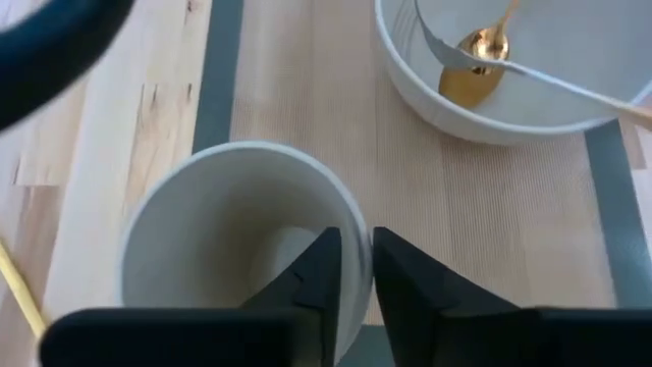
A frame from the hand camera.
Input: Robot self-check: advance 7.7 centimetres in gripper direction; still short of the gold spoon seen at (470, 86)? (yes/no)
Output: Yes.
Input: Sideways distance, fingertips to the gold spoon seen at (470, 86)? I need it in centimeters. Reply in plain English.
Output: Estimate: 7.9 centimetres right.
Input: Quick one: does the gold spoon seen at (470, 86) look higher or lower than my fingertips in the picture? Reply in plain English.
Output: The gold spoon seen at (470, 86) is higher in the picture.
